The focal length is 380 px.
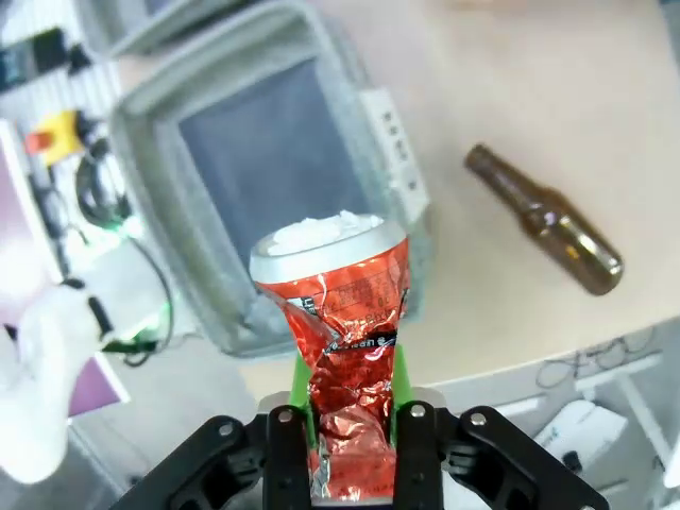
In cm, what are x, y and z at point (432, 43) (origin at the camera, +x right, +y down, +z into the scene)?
(8.4, -20.0, 30.5)

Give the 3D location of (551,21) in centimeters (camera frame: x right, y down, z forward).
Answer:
(19.8, -22.6, 27.2)

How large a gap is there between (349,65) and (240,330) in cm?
29.2

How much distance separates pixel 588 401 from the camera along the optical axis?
1356mm

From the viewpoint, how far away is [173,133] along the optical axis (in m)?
0.371

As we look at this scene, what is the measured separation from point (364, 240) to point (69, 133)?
0.634 metres

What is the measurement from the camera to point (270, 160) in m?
0.366

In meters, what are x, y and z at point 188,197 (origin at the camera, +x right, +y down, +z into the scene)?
(-0.164, -0.071, 0.391)

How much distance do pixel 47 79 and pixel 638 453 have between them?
2.738 m

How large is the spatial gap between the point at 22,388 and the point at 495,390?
1518 mm

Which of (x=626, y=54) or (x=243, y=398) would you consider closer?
(x=626, y=54)

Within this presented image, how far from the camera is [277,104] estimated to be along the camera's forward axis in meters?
0.344

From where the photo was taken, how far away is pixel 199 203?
0.393 meters

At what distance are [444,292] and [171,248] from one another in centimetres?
27.9

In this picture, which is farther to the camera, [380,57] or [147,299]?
[147,299]

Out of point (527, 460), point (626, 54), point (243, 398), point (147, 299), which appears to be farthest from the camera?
point (243, 398)

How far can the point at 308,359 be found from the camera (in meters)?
0.109

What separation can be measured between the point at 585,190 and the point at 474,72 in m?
0.160

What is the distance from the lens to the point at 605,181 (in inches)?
12.50

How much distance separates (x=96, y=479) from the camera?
2.076 m

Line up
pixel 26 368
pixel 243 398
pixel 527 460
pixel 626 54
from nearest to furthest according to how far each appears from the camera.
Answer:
pixel 527 460 → pixel 626 54 → pixel 26 368 → pixel 243 398

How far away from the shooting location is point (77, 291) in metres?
0.445

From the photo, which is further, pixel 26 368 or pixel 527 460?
pixel 26 368
